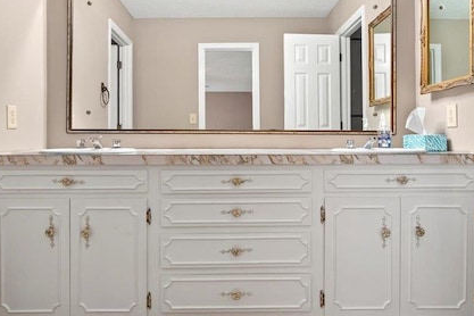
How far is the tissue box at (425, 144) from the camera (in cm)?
213.9
